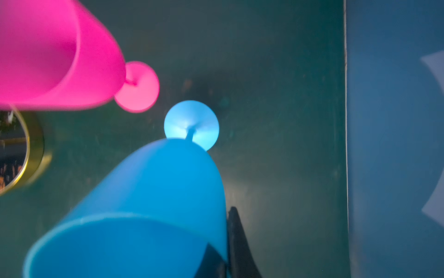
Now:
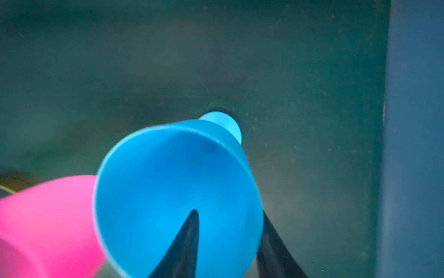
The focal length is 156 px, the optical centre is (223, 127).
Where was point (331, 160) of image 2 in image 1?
[304, 83]
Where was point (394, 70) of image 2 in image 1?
[349, 12]
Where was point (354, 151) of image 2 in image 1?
[322, 75]
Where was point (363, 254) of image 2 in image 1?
[334, 171]
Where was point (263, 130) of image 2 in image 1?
[247, 53]
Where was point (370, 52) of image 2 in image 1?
out of view
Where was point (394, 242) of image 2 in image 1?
[358, 160]
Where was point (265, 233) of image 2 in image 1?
on the gripper
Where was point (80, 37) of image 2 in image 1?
out of view
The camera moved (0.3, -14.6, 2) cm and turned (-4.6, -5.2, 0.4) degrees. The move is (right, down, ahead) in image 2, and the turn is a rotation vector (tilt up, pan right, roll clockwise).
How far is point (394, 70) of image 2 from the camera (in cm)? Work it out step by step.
In image 1: (349, 12)
Lens distortion: small, but non-square pixels can throw off triangulation
Depth ≈ 23.1 cm
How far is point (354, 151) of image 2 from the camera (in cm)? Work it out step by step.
In image 1: (322, 75)
Lens distortion: small, but non-square pixels can throw off triangulation
Depth ≈ 24.2 cm
